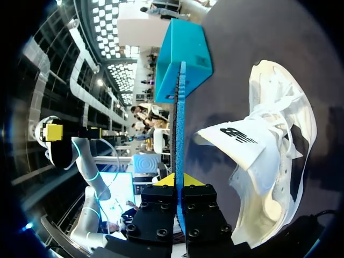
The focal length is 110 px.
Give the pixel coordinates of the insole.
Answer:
(179, 123)

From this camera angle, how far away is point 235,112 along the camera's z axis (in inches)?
9.90

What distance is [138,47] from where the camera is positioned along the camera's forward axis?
16.275 feet

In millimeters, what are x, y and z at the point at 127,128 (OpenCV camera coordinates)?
(-3600, -237, 7163)

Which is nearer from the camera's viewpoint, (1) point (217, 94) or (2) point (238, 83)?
(2) point (238, 83)

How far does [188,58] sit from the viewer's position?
292mm

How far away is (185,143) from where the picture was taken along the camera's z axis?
568 millimetres

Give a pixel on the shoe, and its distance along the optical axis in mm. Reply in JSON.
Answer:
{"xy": [274, 161], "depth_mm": 58}

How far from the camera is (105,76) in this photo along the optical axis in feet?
19.50

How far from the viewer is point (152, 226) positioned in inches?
1.90

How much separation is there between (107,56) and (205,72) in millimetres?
7976

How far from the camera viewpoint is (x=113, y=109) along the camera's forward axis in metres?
6.96

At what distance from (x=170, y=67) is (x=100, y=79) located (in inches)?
317.66

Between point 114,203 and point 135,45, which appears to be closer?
point 114,203

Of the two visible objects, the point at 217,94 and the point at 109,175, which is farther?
the point at 109,175

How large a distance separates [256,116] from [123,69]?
818.3cm

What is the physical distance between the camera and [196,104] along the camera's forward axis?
1.471 ft

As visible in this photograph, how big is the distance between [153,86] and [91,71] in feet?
13.88

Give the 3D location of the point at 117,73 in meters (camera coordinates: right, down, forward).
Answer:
(-4.200, -3.968, 6.125)
